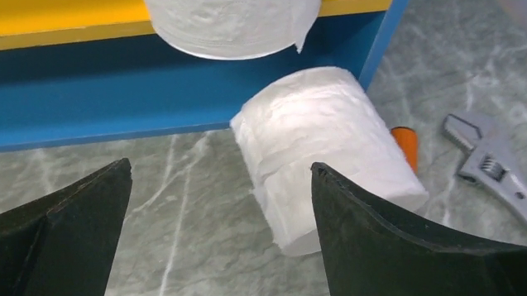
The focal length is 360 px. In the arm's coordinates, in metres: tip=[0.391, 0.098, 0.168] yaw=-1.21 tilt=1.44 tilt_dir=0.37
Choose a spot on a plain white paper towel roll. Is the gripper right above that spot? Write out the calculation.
Plain white paper towel roll: pixel (309, 121)
Where the gripper would land: (240, 257)
Error right in the image ≈ 0.050 m
Error up in the image ≈ 0.061 m
Image right, in the arm's axes = (cos(yaw), sin(yaw)) = (cos(-1.21), sin(-1.21)) = (0.353, -0.936)
Image up, in the arm's axes = (-sin(yaw), cos(yaw)) = (0.936, 0.353)
Move = error right * image right + error up * image up = 0.050 * (0.353, -0.936) + 0.061 * (0.936, 0.353) = (0.075, -0.025) m
New position = tip + move = (0.391, 0.098) + (0.075, -0.025) = (0.466, 0.073) m
Length of the move = sqrt(0.075^2 + (-0.025)^2) = 0.079 m
Lined up (within 0.02 m)? 0.079 >= 0.02, so no
